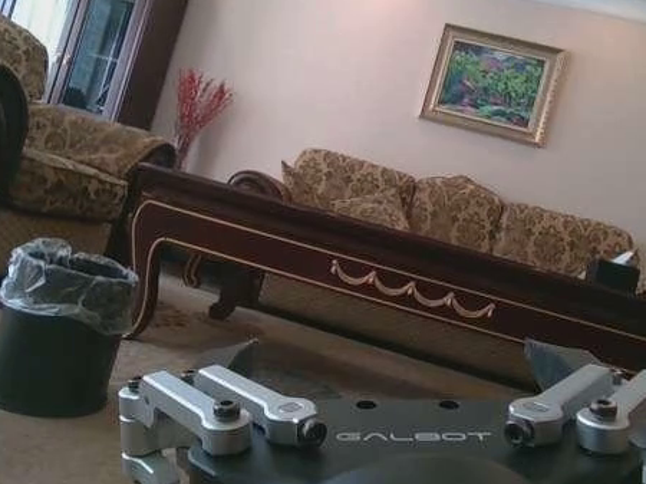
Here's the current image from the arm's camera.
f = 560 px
(1) Which lies at the greater depth: the table or the bin? Reply in plain English.
Solution: I'd go with the table.
(2) Determine the length of the bin. Reply in plain English.
Solution: I'd put the bin at 0.34 m.
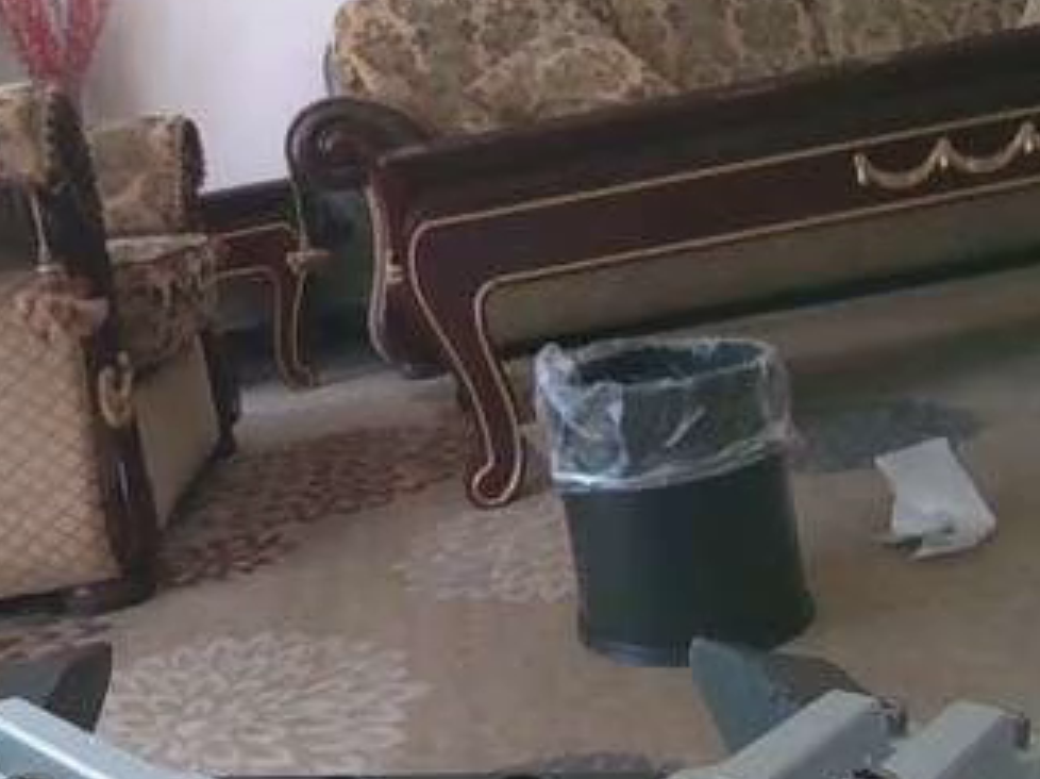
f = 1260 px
(3) Which lies at the greater depth: the bag-lined round black trash bin or the crumpled white tissue? Reply in plain English.
Solution: I'd go with the crumpled white tissue.
